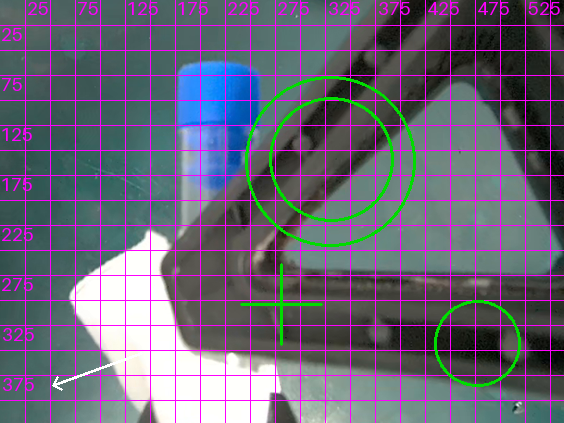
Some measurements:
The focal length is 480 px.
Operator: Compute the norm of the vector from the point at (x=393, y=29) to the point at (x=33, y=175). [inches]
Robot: ~7.8 inches
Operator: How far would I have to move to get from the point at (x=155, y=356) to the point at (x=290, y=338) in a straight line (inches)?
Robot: approx 1.1 inches
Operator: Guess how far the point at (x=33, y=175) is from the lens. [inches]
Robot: Around 8.4 inches.
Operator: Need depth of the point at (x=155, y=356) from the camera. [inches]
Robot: Close to 3.6 inches.
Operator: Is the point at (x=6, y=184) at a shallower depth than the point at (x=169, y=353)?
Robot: no
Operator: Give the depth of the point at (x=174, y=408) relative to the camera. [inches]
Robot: I'd estimate 3.4 inches.
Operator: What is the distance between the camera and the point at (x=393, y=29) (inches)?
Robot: Maybe 2.6 inches.
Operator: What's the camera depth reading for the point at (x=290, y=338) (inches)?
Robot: Maybe 3.1 inches.
